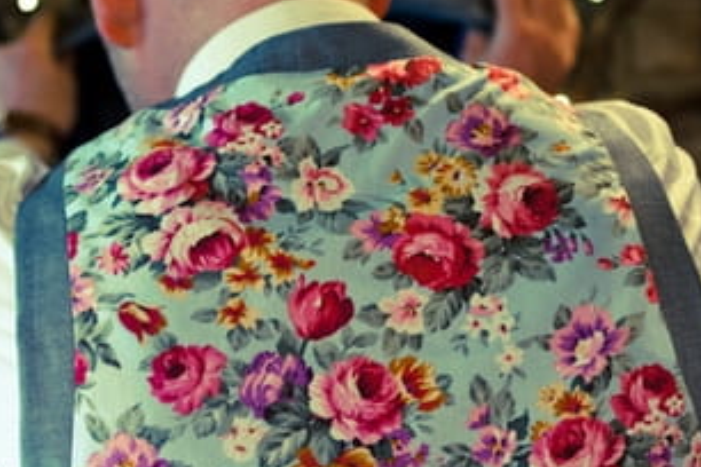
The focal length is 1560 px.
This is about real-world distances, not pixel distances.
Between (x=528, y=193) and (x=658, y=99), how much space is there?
1108 mm

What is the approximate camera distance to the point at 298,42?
3.73ft

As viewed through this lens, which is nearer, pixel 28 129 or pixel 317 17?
pixel 317 17

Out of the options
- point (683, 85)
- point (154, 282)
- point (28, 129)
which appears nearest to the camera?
point (154, 282)

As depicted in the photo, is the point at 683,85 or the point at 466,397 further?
the point at 683,85

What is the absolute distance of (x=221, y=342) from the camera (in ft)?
3.39

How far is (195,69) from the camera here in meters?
1.17

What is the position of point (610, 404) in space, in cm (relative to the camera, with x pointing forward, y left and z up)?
(108, -18, -12)

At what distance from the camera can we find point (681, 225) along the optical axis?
114cm

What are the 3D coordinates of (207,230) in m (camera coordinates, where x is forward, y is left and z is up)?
(1.05, 0.10, 0.00)

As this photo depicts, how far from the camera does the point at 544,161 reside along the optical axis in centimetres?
111

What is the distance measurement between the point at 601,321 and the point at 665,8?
3.78 feet

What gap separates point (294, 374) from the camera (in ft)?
3.42

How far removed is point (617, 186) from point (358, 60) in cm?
20

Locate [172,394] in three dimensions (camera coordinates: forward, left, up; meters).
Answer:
(1.02, 0.12, -0.11)

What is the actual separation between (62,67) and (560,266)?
1.97 ft

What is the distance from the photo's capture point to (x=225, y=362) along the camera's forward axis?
1033mm

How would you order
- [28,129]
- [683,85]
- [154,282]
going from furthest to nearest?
[683,85] → [28,129] → [154,282]

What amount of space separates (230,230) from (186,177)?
0.16 feet

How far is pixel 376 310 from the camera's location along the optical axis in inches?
41.5

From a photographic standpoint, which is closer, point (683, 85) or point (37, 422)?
point (37, 422)

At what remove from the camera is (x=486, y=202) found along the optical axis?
109 centimetres

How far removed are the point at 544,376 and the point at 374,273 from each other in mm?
135
